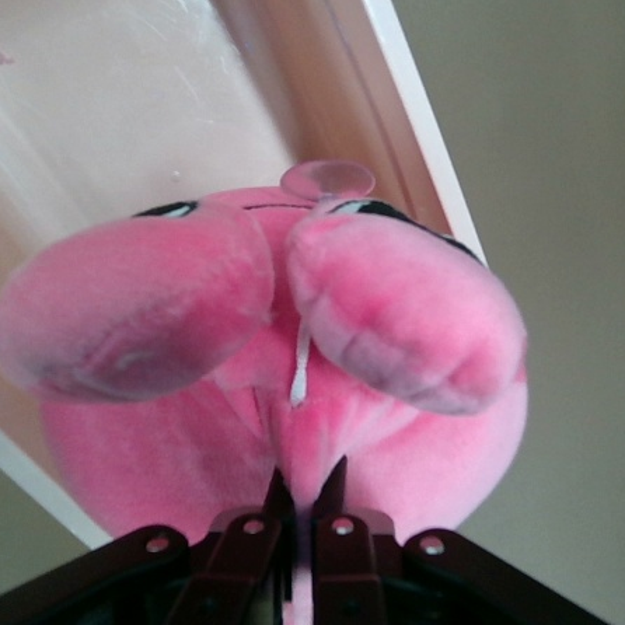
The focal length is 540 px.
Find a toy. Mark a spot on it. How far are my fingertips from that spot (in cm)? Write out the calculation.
Where the fingertips would meet: pixel (315, 488), depth ≈ 16.4 cm
Toy: pixel (215, 341), depth ≈ 13.5 cm
Forward = object depth − fingertip depth = 13.5 − 16.4 = -2.9 cm
Right of the fingertips ≈ -2.3 cm
Down from the fingertips ≈ -4.7 cm
Total distance = √(forward² + right² + down²) = √((-2.9)² + (-2.3)² + (-4.7)²) = 6.0 cm
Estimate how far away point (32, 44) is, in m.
0.30
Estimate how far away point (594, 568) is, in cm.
63.9
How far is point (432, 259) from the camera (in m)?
0.14
